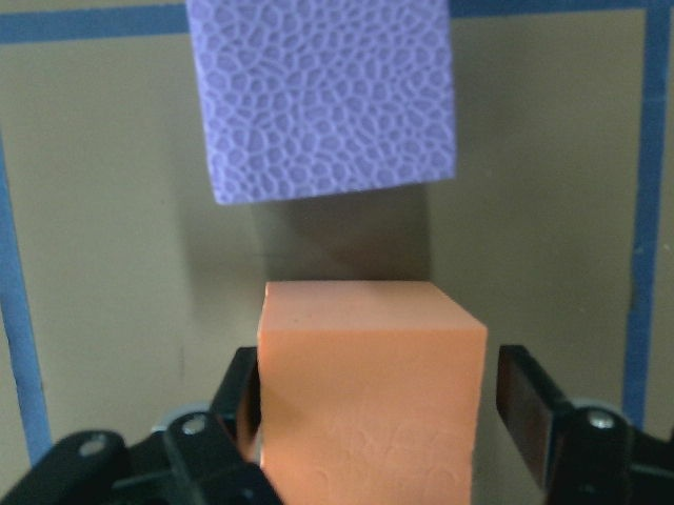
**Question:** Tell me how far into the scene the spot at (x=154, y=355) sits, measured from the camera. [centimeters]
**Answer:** around 19 cm

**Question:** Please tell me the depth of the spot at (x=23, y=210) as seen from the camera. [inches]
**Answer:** around 7 in

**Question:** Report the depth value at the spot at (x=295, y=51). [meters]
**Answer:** around 0.11 m

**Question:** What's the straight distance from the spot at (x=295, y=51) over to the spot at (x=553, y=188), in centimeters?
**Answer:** around 12 cm

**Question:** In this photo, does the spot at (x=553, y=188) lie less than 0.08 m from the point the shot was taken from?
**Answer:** no

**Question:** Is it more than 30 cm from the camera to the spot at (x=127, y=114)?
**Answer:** no

